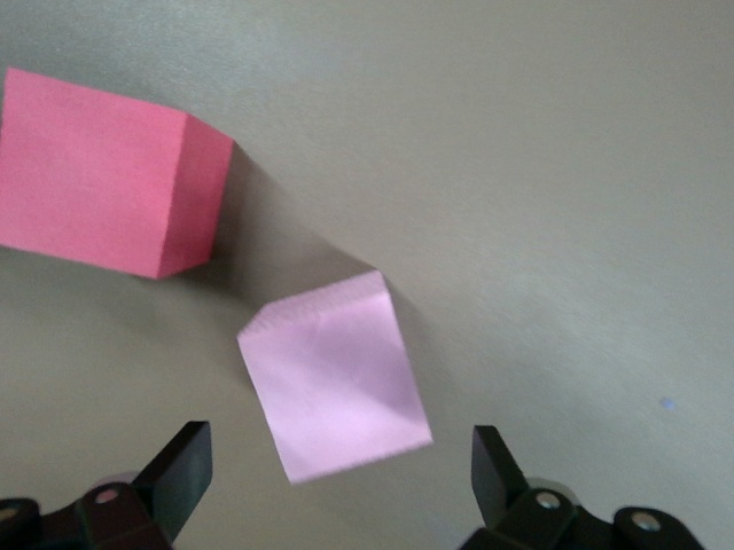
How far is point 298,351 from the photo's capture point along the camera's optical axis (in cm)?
15.9

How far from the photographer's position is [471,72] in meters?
0.207

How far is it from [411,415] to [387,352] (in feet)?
0.086

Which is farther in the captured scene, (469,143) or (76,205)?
(469,143)

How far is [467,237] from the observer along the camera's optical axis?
22.1 cm

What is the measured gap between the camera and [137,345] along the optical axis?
0.729 feet

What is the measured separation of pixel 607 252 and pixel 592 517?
15.4cm

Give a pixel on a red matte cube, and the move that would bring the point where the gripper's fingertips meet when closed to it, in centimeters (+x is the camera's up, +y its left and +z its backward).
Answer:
[104,173], offset (9.9, 8.1, 1.3)

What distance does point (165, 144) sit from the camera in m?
0.151

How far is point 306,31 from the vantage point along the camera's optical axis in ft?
0.659

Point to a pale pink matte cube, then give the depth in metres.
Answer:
(335, 374), 0.162 metres

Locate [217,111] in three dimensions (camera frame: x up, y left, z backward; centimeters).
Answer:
(7.8, 7.1, -20.5)

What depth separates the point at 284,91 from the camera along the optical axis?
0.672ft

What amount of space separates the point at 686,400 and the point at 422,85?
0.722 feet

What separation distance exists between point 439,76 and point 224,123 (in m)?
0.103

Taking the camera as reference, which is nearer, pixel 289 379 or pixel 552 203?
pixel 289 379

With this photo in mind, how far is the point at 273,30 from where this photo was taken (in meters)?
0.200

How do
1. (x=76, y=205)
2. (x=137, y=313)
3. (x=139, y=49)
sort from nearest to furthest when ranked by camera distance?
(x=76, y=205) < (x=139, y=49) < (x=137, y=313)

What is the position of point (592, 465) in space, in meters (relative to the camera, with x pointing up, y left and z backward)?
(-0.104, -0.124, -0.247)
